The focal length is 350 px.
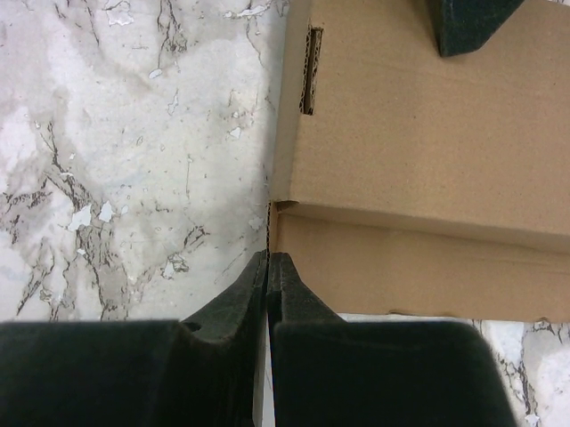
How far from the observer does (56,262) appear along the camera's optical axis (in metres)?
0.154

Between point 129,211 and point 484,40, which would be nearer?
point 484,40

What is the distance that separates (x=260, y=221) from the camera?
6.67 inches

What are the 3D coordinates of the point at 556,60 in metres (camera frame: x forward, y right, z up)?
(0.133, 0.104, 0.060)

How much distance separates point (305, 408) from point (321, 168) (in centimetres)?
9.7

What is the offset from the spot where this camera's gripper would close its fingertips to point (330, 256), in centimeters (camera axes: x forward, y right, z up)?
(1.4, 2.7, -0.1)

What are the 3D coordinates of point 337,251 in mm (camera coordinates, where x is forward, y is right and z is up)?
(163, 23, -17)

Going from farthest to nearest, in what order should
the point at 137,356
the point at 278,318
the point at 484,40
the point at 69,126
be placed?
1. the point at 69,126
2. the point at 484,40
3. the point at 278,318
4. the point at 137,356

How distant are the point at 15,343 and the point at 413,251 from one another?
159 mm

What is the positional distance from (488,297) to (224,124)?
0.156 metres

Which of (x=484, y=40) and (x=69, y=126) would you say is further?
(x=69, y=126)

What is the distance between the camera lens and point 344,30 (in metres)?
0.121

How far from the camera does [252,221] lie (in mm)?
169

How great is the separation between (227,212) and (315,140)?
0.065m

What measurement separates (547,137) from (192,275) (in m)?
0.159

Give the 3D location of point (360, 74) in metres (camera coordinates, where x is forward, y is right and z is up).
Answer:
(0.121, 0.026, 0.049)

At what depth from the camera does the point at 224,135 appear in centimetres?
16.6

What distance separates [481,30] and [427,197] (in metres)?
0.058

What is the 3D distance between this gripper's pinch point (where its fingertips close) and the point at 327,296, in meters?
0.036

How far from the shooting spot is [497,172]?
13.0 cm

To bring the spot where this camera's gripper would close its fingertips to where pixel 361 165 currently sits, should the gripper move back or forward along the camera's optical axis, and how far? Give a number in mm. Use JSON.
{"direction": "back", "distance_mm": 28}

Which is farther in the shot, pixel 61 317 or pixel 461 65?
pixel 61 317

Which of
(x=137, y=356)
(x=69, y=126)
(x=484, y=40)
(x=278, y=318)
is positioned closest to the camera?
(x=137, y=356)

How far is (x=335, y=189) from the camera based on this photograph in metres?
0.120

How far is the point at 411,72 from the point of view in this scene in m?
0.124

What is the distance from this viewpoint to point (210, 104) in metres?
0.165

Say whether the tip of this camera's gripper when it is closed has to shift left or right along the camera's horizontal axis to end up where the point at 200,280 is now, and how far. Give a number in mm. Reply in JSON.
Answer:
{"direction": "left", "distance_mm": 34}
